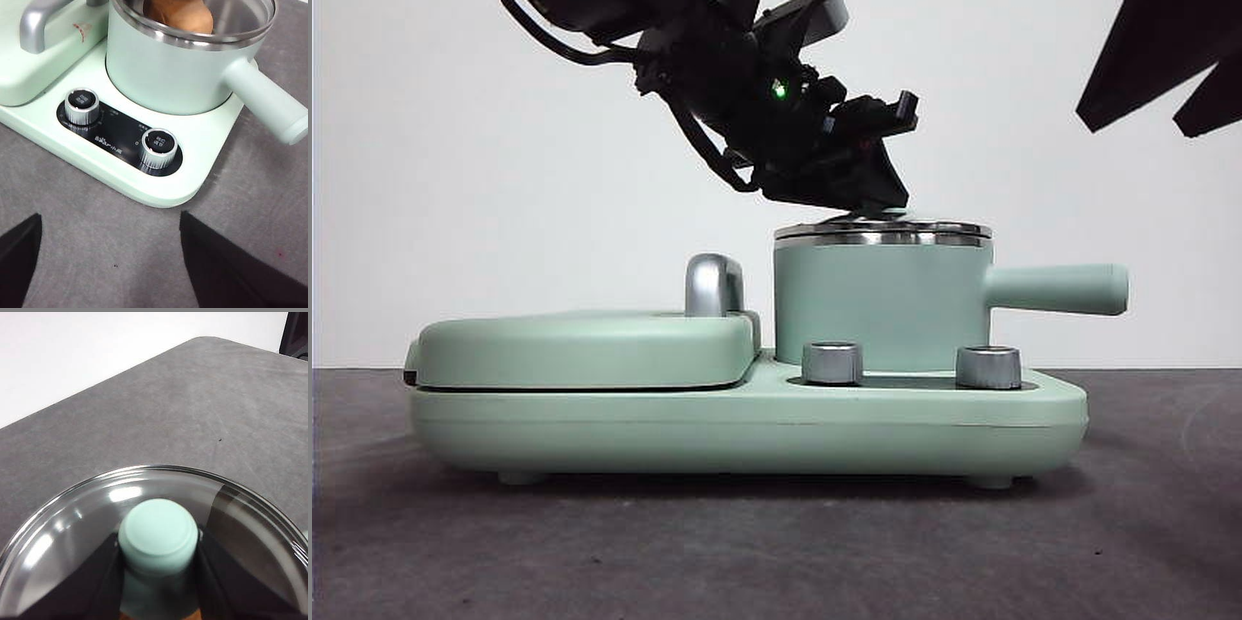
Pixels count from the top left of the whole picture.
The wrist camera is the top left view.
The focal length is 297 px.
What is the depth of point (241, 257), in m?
0.085
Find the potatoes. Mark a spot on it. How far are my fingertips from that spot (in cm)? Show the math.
Where the fingertips would meet: pixel (112, 222), depth ≈ 12.3 cm
Potatoes: pixel (179, 11), depth ≈ 28.7 cm
Ahead = object depth − fingertip depth = 28.7 − 12.3 = 16.4 cm
Right of the fingertips ≈ 6.5 cm
Down from the fingertips ≈ -16.3 cm
Straight-line distance = √(ahead² + right² + down²) = √(16.4² + 6.5² + (-16.3)²) = 24.0 cm
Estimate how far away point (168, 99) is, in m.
0.295
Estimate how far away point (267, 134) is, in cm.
38.0
